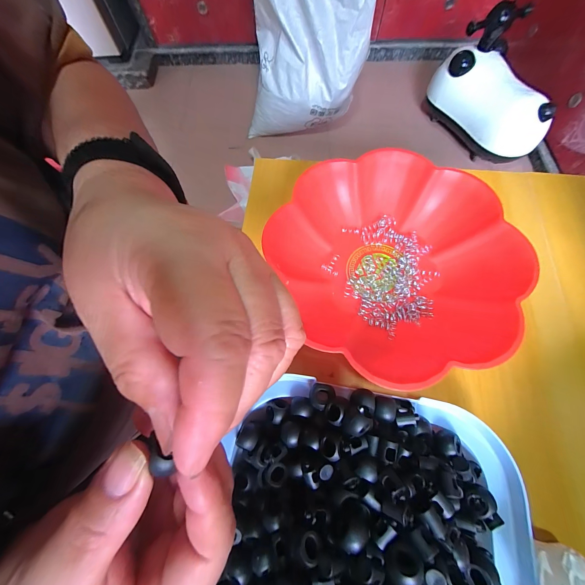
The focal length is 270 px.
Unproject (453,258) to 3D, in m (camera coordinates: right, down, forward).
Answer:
(0.147, -0.032, 0.247)

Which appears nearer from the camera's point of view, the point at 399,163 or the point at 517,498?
the point at 517,498

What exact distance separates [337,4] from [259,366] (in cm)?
104.7

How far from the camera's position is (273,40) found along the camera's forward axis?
85.9cm

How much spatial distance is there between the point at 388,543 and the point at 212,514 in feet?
0.33

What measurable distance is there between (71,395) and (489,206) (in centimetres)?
35.4

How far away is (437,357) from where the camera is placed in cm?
19.2

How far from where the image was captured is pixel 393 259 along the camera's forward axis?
25.5 cm

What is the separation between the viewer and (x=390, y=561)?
0.450 feet

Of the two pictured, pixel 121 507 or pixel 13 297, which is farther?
pixel 13 297

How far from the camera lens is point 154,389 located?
0.09 m

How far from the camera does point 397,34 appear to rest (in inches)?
44.54

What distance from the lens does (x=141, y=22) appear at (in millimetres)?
1062

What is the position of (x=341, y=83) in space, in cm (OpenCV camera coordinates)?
(16.1, -68.0, 87.6)

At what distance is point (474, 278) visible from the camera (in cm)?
23.0

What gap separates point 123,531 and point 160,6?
5.235ft

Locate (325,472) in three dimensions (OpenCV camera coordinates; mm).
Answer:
(20, 111, 166)

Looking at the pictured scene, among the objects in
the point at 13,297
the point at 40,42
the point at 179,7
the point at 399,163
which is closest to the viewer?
the point at 13,297

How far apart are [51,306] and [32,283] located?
0.03 meters

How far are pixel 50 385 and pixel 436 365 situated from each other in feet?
0.86

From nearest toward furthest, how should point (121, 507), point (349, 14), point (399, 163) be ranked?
point (121, 507), point (399, 163), point (349, 14)

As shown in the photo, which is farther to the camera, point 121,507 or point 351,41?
point 351,41

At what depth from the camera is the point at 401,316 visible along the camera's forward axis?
233 millimetres
